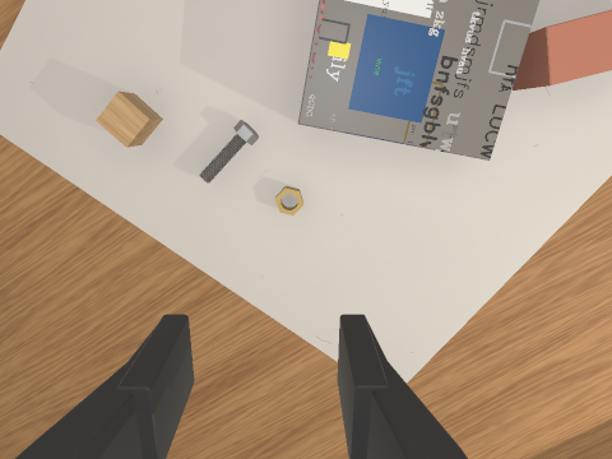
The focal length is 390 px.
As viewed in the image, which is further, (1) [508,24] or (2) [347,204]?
(2) [347,204]

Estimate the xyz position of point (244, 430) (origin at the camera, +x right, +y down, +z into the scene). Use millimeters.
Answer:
(-58, 189, 363)

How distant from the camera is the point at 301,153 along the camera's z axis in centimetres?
29.2

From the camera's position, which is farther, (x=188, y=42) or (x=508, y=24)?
(x=188, y=42)

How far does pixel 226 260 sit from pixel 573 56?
0.273 m

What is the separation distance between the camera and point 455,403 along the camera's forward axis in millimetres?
355

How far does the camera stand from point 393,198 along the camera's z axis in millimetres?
301

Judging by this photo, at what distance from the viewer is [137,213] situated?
30.4cm

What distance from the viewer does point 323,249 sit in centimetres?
31.3

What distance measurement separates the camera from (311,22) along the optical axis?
0.876 feet

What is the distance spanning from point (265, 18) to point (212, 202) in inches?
5.39

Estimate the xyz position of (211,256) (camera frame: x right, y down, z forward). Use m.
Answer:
(-0.077, 0.022, 0.314)

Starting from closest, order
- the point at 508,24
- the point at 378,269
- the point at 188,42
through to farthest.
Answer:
the point at 508,24
the point at 188,42
the point at 378,269

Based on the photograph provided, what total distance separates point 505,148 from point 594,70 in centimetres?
7.1

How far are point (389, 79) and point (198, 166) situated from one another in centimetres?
15.2

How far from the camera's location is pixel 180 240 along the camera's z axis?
0.310m

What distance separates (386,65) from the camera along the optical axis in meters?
0.233
